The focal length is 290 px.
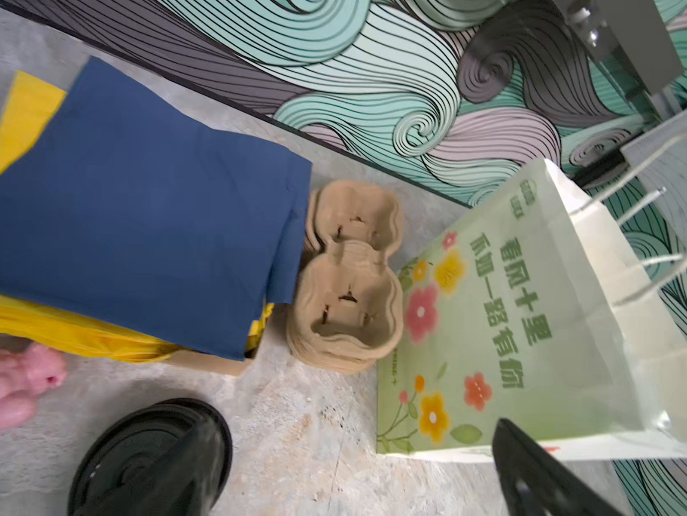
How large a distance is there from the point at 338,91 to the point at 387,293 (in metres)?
0.38

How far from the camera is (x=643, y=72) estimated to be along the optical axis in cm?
36.5

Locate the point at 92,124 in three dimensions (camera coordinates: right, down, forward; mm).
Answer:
(-219, -109, 266)

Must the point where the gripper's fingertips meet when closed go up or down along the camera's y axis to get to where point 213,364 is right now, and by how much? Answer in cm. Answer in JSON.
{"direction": "down", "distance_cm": 3.3}

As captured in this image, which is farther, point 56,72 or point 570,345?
point 56,72

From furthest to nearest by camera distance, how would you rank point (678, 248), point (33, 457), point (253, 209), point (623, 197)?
point (623, 197), point (678, 248), point (253, 209), point (33, 457)

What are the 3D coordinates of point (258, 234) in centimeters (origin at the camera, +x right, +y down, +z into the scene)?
(-8.8, -2.2, 30.8)

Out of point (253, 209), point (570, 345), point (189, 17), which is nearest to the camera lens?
point (570, 345)

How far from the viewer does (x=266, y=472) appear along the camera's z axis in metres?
0.27

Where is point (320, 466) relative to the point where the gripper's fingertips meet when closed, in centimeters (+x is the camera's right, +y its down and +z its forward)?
(-2.6, 14.5, 19.8)

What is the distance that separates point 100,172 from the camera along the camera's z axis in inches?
10.10

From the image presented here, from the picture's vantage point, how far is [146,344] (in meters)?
0.24

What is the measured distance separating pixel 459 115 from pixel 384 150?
162 mm

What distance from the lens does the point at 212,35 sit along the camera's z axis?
427mm

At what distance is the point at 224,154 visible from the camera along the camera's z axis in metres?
0.33

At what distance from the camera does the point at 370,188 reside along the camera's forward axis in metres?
0.38

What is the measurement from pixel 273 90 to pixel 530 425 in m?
0.54

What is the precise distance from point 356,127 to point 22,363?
53.8cm

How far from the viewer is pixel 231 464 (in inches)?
10.10

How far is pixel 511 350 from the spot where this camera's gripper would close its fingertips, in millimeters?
181

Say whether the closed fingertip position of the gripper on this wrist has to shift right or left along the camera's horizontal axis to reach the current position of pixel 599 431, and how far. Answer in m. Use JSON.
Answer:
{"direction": "right", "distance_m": 0.145}

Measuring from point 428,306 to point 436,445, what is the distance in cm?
12.7

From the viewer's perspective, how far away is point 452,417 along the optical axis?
24.9 centimetres

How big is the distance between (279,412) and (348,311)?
0.12 metres

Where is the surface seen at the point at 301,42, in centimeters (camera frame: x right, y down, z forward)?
(-6.3, -30.3, 44.7)

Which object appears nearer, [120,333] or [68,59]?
[120,333]

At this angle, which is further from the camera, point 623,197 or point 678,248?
point 623,197
